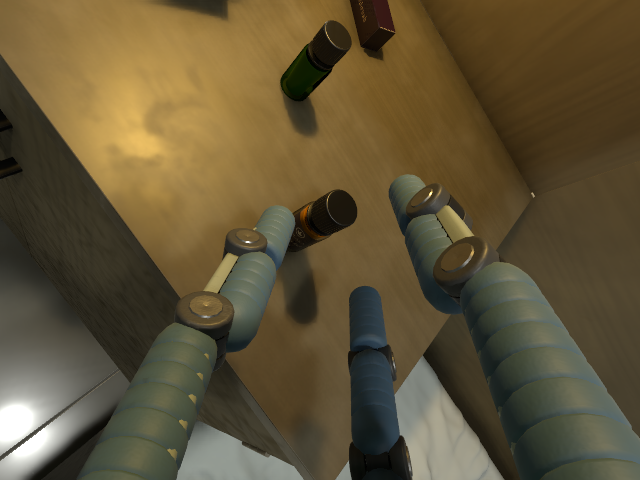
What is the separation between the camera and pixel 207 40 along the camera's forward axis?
0.870 feet

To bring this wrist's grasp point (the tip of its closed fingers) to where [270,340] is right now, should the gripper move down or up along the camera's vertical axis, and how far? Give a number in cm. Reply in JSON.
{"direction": "down", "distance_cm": 5.7}

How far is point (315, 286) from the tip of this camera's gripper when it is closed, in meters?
0.102

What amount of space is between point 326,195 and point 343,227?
0.020m

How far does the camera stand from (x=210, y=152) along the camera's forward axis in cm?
24.5

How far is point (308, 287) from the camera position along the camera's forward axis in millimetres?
260

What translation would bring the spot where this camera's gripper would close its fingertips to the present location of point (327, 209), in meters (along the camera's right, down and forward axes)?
(-0.009, -0.022, 0.040)

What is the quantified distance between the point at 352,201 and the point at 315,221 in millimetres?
24

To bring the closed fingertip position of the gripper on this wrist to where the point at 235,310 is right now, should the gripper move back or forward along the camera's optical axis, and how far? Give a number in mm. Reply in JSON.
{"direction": "back", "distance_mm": 63}

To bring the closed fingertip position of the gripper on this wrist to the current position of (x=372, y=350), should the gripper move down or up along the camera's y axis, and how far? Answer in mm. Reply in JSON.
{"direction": "down", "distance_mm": 38}

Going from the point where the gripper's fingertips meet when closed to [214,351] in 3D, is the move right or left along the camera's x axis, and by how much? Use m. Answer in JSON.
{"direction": "left", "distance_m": 0.039}

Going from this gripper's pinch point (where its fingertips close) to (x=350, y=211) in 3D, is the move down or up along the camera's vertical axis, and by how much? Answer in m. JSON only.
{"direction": "up", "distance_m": 0.022}

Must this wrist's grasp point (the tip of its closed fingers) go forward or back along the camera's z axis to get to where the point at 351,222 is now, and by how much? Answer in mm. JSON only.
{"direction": "forward", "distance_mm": 47}

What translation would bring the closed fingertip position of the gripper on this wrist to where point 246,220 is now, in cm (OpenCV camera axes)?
(-6.1, -1.8, 8.1)

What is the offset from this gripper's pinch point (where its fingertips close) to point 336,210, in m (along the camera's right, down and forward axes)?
(-0.004, -0.022, 0.043)

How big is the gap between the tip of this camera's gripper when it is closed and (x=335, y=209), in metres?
0.049

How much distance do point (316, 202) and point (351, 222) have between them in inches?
0.92

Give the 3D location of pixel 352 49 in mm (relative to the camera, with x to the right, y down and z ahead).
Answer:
(30, -174, 348)

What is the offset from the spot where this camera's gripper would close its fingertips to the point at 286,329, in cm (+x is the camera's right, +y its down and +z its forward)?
(-3.4, 5.2, 7.7)

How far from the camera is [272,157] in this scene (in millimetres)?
270
